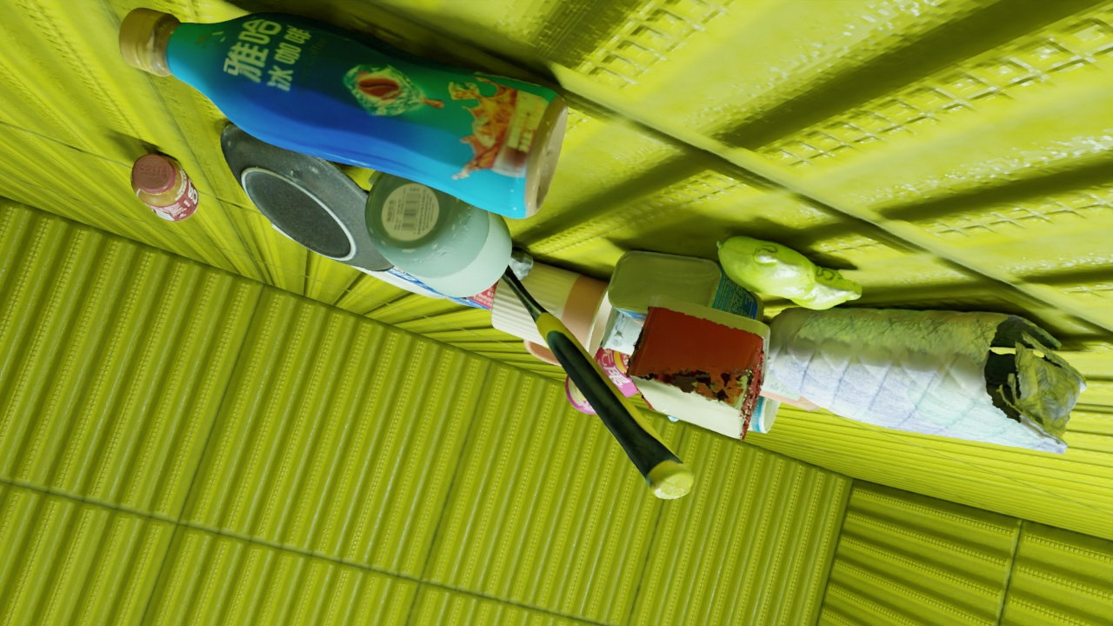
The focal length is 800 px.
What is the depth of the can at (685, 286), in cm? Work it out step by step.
Opposite edges: (607, 297), (758, 297)
Real size ≈ 12.2 cm
Size in the image = 758 − 607 = 151 px
Depth = focal length × real size ÷ size in the image = 800 × 12.2 ÷ 151 = 64.6 cm
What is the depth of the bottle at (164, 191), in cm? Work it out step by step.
Opposite edges: (137, 159), (192, 214)
Real size ≈ 9.0 cm
Size in the image = √((192 − 137)² + (214 − 159)²) = 78 px
Depth = focal length × real size ÷ size in the image = 800 × 9.0 ÷ 78 = 92.3 cm
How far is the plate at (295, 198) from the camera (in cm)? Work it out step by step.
Opposite edges: (224, 127), (390, 268)
Real size ≈ 18.6 cm
Size in the image = √((390 − 224)² + (268 − 127)²) = 218 px
Depth = focal length × real size ÷ size in the image = 800 × 18.6 ÷ 218 = 68.3 cm
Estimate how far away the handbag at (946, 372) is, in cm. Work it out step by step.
Opposite edges: (769, 342), (1085, 388)
Real size ≈ 23.6 cm
Size in the image = √((1085 − 769)² + (388 − 342)²) = 319 px
Depth = focal length × real size ÷ size in the image = 800 × 23.6 ÷ 319 = 59.2 cm
